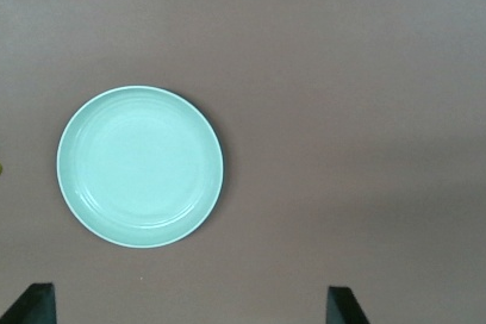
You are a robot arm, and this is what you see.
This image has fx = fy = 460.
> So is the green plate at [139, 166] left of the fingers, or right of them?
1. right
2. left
2
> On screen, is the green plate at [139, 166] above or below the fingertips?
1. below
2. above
2
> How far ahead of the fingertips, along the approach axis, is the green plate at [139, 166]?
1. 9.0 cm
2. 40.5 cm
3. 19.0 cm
2
